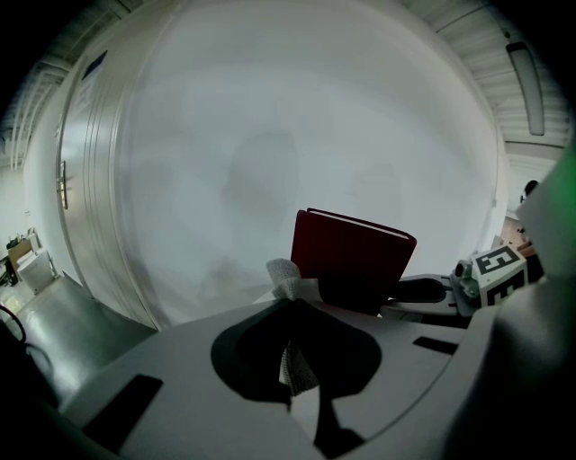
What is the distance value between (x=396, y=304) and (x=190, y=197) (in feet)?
1.728

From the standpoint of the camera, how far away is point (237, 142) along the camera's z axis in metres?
0.329

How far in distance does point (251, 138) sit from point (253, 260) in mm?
373

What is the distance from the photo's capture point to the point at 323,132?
34.1 centimetres

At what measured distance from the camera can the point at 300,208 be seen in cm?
40.5

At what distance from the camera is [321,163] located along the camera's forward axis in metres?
0.371

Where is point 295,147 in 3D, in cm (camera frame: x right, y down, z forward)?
(2.1, -23.4, 35.0)

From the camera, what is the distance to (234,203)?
0.381m

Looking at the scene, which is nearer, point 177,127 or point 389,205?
point 177,127

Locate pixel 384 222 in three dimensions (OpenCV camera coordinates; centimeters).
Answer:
(35.6, -2.9, 44.1)

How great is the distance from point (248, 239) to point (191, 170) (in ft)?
0.912

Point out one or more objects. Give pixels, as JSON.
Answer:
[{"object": "grey-white cloth", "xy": [289, 280]}]

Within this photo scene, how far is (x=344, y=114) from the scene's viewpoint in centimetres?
32.5

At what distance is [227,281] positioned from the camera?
45.7 cm

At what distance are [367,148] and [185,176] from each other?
0.574m

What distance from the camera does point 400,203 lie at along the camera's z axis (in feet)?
1.398

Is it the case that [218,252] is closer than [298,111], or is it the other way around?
[298,111]

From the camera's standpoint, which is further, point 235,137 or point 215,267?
point 215,267
